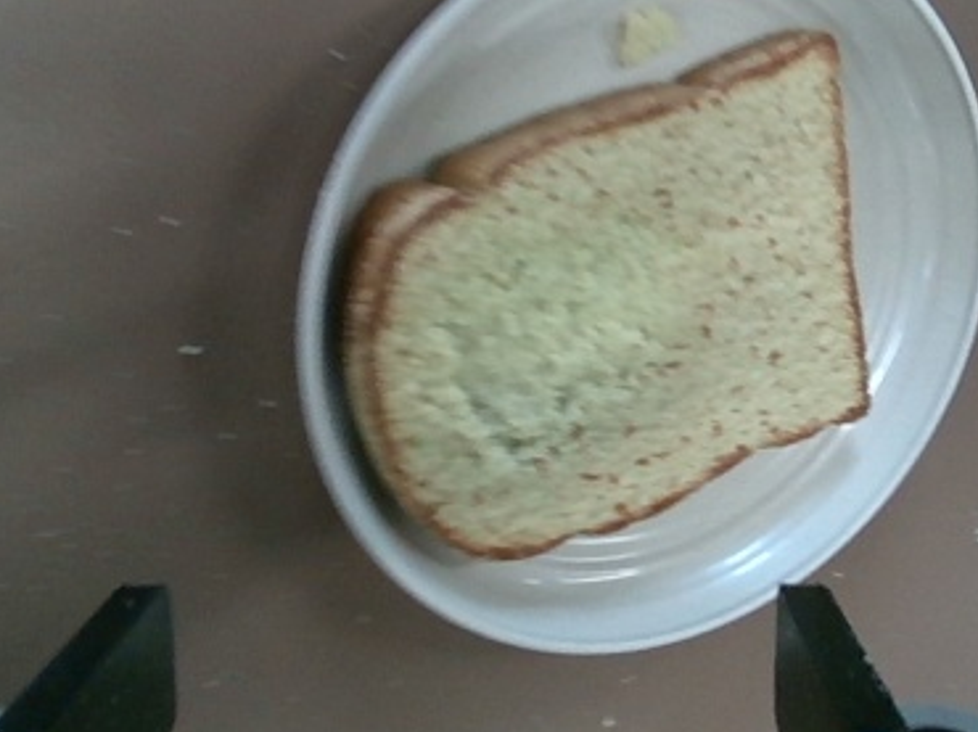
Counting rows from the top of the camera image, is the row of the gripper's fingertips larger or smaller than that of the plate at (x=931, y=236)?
larger

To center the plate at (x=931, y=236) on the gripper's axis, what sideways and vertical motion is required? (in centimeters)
right by 12.3 cm, up by 4.6 cm

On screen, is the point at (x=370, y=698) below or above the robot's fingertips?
below

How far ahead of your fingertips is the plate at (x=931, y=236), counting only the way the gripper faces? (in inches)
about 5.4 in

